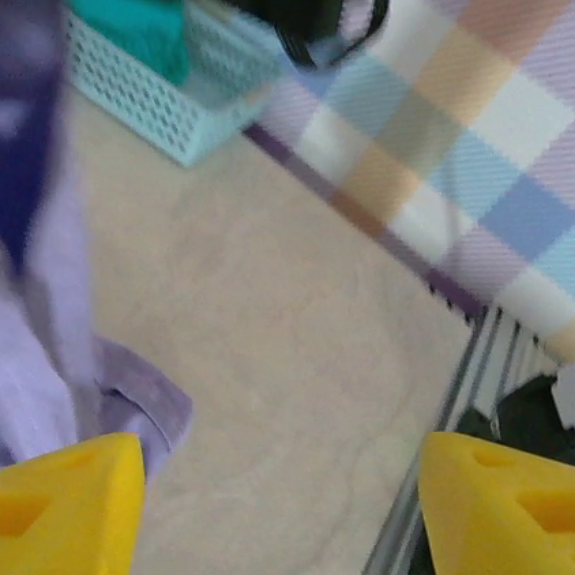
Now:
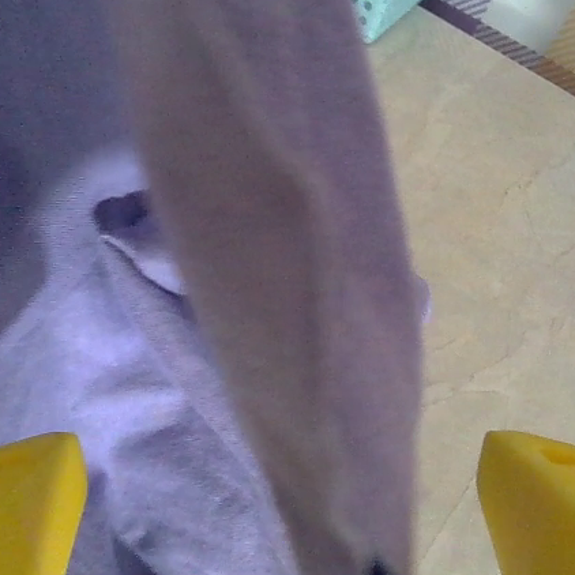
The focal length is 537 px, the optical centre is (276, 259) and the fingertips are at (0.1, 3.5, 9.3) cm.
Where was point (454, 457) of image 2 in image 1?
[188, 561]
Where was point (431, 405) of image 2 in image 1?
[179, 512]
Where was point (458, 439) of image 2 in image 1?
[192, 546]
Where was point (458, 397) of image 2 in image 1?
[202, 505]
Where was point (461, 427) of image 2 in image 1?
[197, 534]
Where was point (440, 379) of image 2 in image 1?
[191, 489]
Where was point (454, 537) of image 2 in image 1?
out of view
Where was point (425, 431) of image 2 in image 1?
[167, 538]
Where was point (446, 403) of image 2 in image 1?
[191, 512]
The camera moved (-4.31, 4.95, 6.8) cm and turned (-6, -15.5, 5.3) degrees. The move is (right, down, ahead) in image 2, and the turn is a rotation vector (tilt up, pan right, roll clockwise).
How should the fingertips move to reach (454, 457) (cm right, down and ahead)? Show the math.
Same point in image 1: (188, 561)
Lens distortion: small
With the camera's turn undone = (188, 561) rotated by (6, 15.5, -5.3) degrees = (359, 490)
Parallax in x = 359 - 454 = -95 px
Pixels from centre = 359 - 276 = 83 px
Depth = (focal length * move right - pixels from centre * move ahead) / parallax = (537 * (-4.31) - 83 * 6.8) / (-95) = (-2314.47 - 564.4) / (-95) = -2878.87 / (-95) = 30.3 cm
Right of the camera = (x - centre x) * depth / focal length = (454 - 276) * 30.3 / 537 = 10.0 cm
Down from the camera = (y - centre y) * depth / focal length = (457 - 259) * 30.3 / 537 = 11.2 cm
Offset = (right, down, depth) - fingertips = (10.0, 11.2, 30.3) - (0.1, 3.5, 9.3) = (9.9, 7.7, 21.0) cm
Between the fingers? no
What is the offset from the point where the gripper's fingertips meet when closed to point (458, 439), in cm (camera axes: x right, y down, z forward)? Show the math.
Same point in image 1: (192, 546)
Lens distortion: small
With the camera's turn undone = (192, 546) rotated by (6, 15.5, -5.3) degrees = (362, 477)
Parallax in x = 362 - 458 = -96 px
Pixels from centre = 362 - 276 = 86 px
Depth = (focal length * move right - pixels from centre * move ahead) / parallax = (537 * (-4.31) - 86 * 6.8) / (-96) = (-2314.47 - 584.8) / (-96) = -2899.27 / (-96) = 30.2 cm
Right of the camera = (x - centre x) * depth / focal length = (458 - 276) * 30.2 / 537 = 10.2 cm
Down from the camera = (y - centre y) * depth / focal length = (439 - 259) * 30.2 / 537 = 10.1 cm
Offset = (right, down, depth) - fingertips = (10.2, 10.1, 30.2) - (0.1, 3.5, 9.3) = (10.1, 6.6, 20.9) cm
Between the fingers? no
